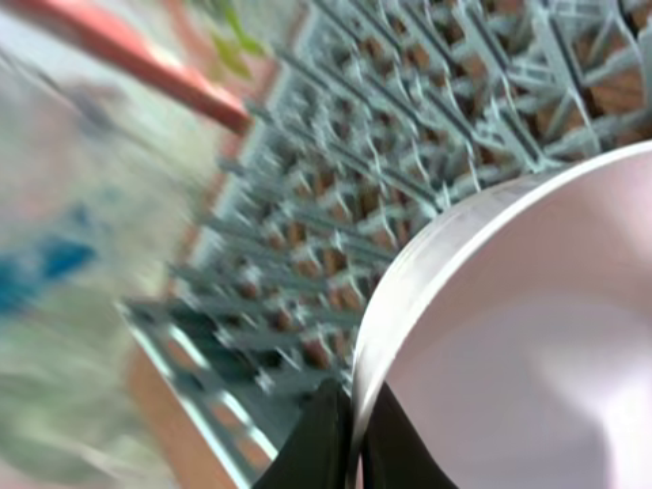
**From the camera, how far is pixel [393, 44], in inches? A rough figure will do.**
15 in

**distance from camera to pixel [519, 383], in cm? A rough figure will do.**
13 cm

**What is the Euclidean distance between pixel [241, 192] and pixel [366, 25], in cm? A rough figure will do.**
20 cm

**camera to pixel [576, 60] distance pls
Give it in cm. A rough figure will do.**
28 cm

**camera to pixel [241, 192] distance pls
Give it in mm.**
455 mm

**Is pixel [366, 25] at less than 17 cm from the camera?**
no

